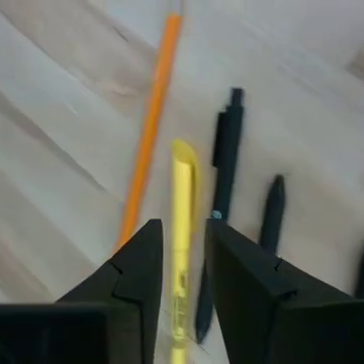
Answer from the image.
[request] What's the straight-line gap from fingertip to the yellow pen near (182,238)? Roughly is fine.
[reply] I'd put it at 8 cm.
